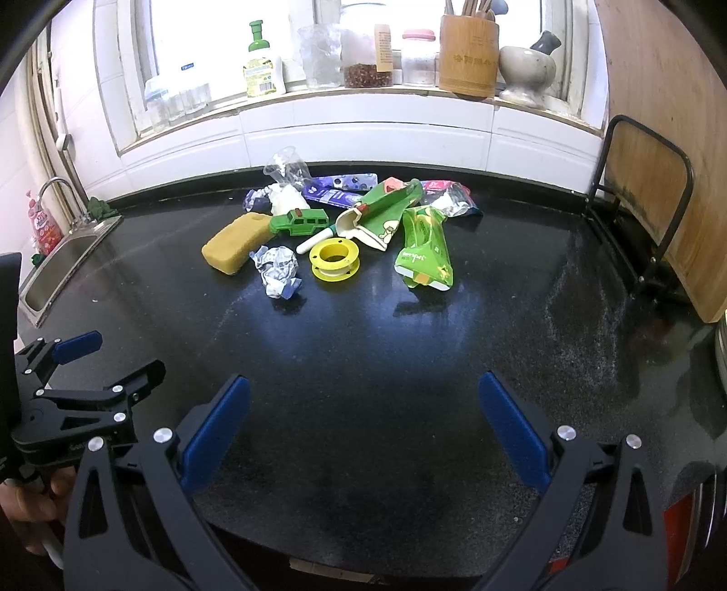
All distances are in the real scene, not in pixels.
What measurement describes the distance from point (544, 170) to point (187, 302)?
0.59 metres

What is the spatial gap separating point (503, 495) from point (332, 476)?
0.13 m

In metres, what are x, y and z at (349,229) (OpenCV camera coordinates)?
(-0.022, -0.089, 0.349)

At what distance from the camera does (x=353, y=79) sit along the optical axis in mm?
351

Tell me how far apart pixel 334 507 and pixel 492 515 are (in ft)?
0.38

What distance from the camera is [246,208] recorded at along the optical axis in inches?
15.86

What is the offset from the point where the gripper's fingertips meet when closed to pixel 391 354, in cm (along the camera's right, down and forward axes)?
(2.1, 1.2, 11.4)

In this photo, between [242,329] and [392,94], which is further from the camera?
[392,94]

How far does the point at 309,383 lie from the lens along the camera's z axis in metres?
0.23

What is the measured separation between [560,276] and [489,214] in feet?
0.50

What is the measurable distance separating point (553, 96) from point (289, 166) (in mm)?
529

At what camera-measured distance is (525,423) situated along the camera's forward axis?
7.5cm

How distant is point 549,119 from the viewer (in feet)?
1.03

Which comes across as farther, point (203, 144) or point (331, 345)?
point (203, 144)

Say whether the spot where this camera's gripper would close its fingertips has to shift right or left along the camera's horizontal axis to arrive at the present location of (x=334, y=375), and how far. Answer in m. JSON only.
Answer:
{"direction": "left", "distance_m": 0.028}

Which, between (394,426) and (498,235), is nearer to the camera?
(394,426)

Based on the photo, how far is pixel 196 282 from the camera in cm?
32.1

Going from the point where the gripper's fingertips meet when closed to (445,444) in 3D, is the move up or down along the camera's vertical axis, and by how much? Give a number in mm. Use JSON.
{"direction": "down", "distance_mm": 73}

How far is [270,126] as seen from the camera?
1.361 ft

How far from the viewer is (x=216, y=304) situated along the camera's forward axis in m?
0.29

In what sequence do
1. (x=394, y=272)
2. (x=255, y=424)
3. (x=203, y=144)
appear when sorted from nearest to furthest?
1. (x=255, y=424)
2. (x=394, y=272)
3. (x=203, y=144)

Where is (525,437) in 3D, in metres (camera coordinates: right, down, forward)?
(0.052, 0.045, 0.073)

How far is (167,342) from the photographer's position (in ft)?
0.85

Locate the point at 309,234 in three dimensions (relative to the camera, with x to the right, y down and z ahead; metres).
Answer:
(-0.075, -0.085, 0.356)

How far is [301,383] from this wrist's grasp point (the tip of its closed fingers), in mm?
118

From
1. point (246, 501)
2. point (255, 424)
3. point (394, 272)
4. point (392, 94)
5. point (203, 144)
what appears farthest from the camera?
point (203, 144)

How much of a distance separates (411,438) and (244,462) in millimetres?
134
